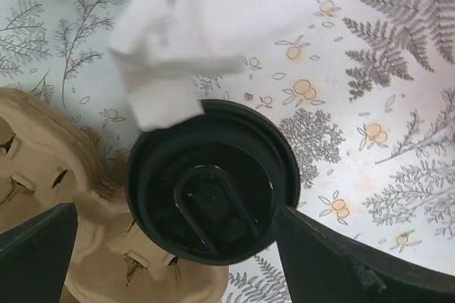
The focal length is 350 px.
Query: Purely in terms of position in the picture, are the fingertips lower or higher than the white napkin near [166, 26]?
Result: lower
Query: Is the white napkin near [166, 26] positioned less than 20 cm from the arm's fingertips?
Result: yes
